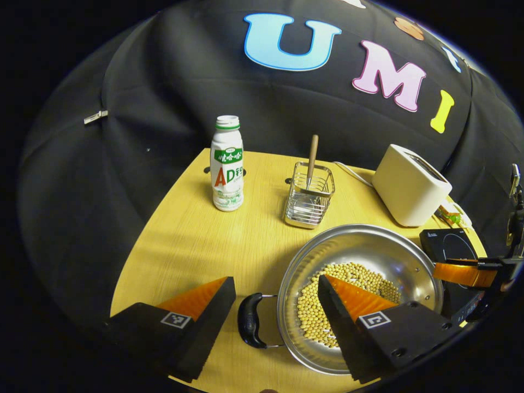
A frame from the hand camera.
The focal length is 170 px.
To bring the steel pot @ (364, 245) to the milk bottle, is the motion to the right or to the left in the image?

Left

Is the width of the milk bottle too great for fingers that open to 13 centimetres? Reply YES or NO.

NO

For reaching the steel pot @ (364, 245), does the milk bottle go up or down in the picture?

Down

